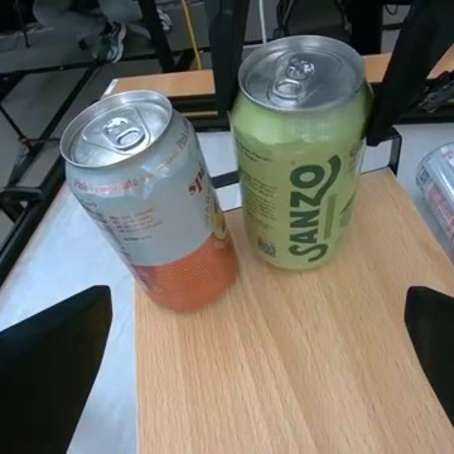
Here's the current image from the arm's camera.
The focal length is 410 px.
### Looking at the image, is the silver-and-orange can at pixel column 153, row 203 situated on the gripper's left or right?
Left.

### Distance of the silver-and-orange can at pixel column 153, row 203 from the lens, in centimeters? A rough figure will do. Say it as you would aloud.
Eighteen centimetres.

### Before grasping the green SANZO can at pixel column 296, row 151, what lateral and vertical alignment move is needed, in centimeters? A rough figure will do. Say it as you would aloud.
Right: two centimetres, then up: three centimetres.

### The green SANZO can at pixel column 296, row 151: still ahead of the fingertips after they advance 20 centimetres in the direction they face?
No.

